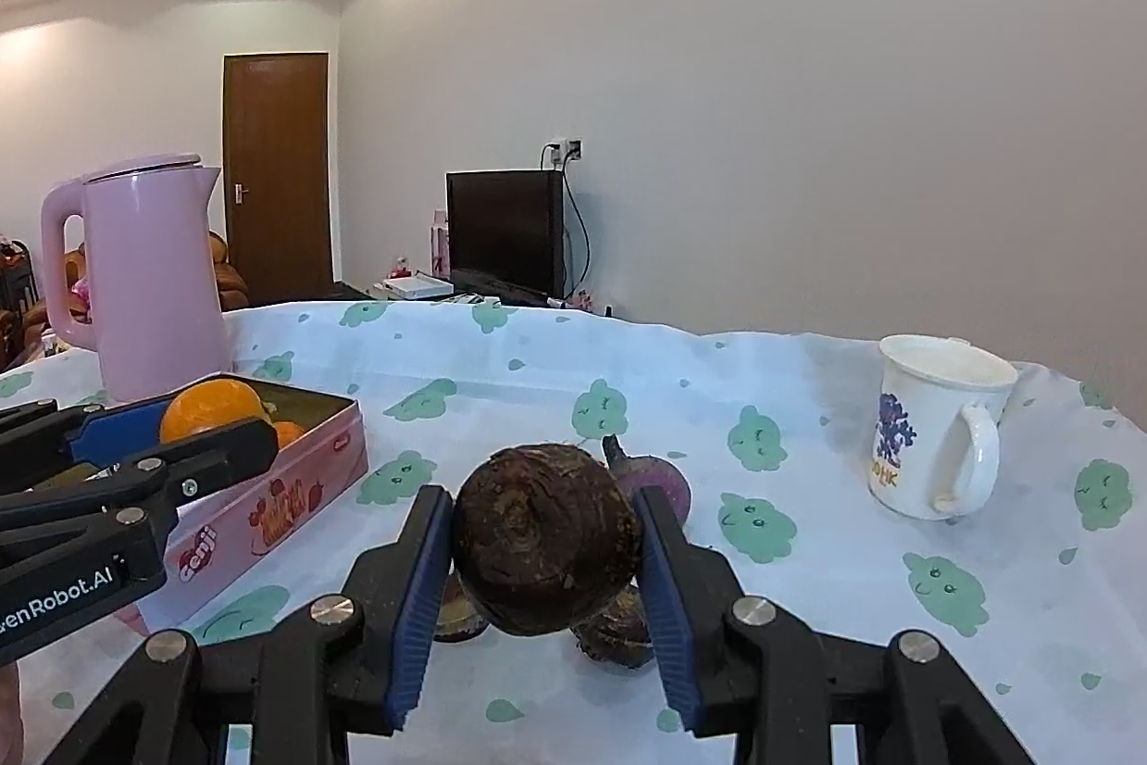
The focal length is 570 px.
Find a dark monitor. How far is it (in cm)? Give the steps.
Position in the image: (502, 216)
Edges: (504, 170), (506, 283)
Apparent span = √((506 − 504)² + (283 − 170)²) = 113 px
Real span ≈ 42.8 cm
Depth = focal length × real span ÷ apparent span = 570 × 42.8 ÷ 113 = 215.9 cm
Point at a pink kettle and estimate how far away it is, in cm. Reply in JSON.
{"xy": [157, 332], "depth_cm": 41.9}
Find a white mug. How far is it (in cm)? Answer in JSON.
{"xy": [944, 391], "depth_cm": 25.7}
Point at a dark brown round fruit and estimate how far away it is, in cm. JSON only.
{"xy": [548, 537], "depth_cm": 10.4}
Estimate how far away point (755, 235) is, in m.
1.390
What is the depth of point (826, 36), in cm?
108.3
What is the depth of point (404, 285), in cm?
247.3
